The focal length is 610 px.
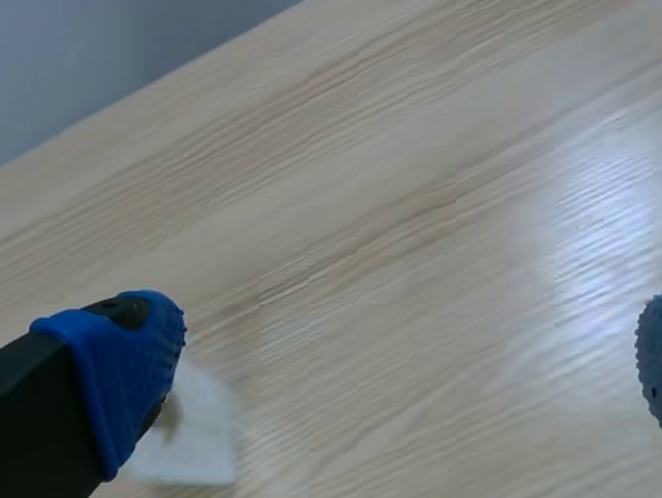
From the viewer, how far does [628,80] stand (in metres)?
0.32

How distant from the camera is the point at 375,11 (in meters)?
0.42

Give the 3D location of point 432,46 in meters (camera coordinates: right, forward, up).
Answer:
(0.063, 0.382, 0.125)

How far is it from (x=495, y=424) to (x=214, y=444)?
0.429 feet

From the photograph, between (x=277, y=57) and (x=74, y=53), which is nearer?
(x=277, y=57)

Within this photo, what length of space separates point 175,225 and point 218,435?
0.15 m

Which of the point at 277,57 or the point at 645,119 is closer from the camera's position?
the point at 645,119

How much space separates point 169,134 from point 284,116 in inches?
3.51

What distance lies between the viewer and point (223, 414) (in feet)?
0.98

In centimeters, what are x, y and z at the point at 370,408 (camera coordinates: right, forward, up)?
(1.9, 27.9, -7.5)

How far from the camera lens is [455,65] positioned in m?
0.37

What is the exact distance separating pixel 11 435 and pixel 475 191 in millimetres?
274

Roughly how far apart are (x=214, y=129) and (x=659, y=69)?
27.2cm

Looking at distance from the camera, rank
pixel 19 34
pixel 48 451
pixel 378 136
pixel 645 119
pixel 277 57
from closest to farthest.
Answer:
pixel 48 451 → pixel 645 119 → pixel 378 136 → pixel 277 57 → pixel 19 34

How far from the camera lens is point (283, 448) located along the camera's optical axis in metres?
0.28

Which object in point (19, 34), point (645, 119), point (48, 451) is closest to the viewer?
point (48, 451)

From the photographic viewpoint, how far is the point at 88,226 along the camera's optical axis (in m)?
0.42

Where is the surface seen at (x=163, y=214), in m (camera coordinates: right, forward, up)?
(-0.107, 0.394, 0.022)

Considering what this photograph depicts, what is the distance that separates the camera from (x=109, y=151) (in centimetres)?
44.8

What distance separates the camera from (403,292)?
30.4 centimetres

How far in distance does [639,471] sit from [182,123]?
35.2cm

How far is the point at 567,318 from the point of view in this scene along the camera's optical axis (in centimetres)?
26.6

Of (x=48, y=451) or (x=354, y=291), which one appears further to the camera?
(x=354, y=291)
